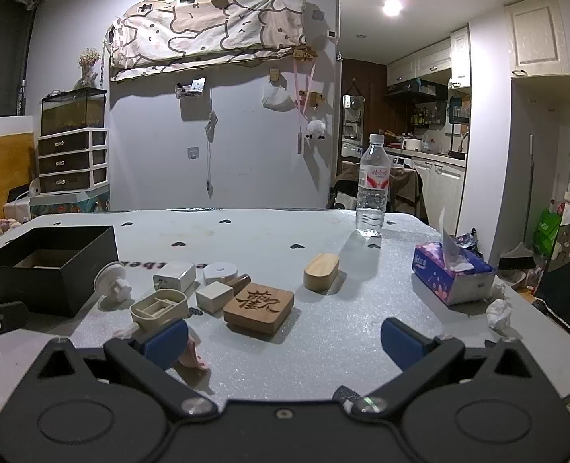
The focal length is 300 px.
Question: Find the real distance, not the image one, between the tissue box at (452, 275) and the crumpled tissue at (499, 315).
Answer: Approximately 3.5 inches.

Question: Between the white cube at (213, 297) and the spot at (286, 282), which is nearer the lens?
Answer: Looks like the white cube at (213, 297).

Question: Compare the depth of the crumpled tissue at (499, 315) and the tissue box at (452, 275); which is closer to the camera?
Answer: That would be the crumpled tissue.

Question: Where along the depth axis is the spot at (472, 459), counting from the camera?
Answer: 1.3 inches, roughly.

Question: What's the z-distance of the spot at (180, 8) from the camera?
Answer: About 42.9 inches.

